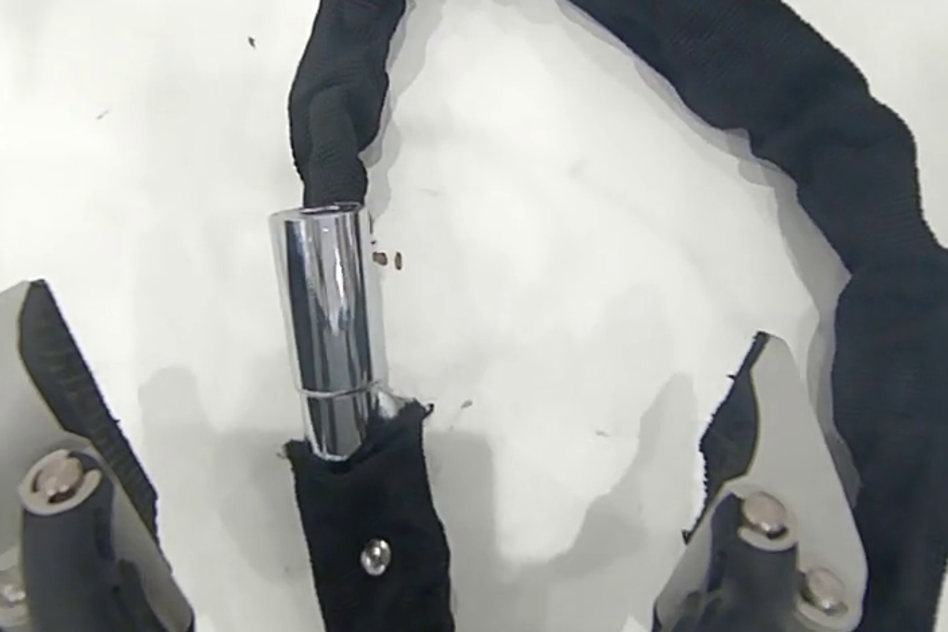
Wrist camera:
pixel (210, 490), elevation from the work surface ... 0.000 m
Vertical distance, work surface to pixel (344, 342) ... 0.031 m
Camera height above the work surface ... 0.144 m
